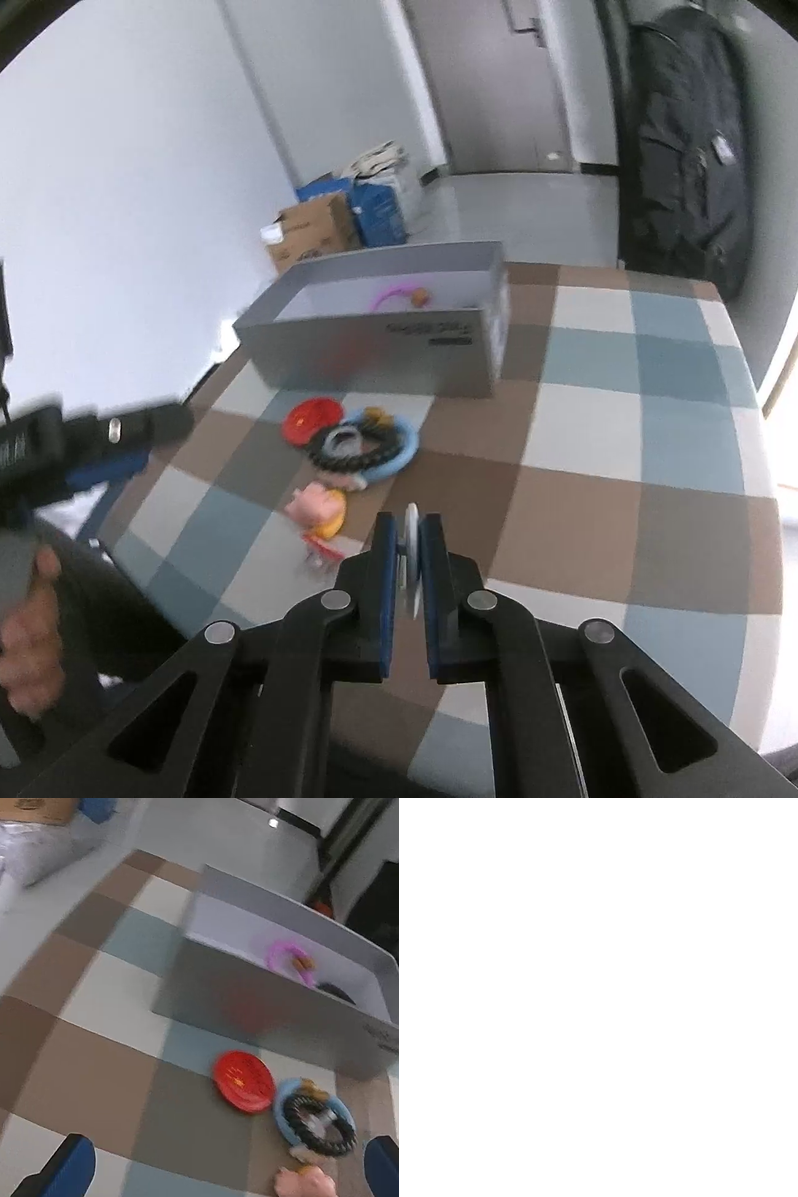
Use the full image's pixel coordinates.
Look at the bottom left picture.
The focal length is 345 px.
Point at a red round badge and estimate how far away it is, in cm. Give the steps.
Position in the image: (243, 1081)
Opposite edges: (216, 1058), (271, 1104)
Apparent span = √((271 − 216)² + (1104 − 1058)²) = 72 px
Physical span ≈ 4.3 cm
Distance from the camera = focal length × physical span ÷ apparent span = 345 × 4.3 ÷ 72 = 20.6 cm
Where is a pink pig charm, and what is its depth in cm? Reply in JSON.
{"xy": [308, 1185], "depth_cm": 16.8}
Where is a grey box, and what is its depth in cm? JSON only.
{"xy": [285, 1010], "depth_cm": 20.0}
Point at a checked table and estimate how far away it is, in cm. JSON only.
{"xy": [61, 1069], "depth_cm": 16.4}
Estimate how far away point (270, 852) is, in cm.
154.3
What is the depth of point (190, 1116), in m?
0.182
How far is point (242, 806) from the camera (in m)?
1.870
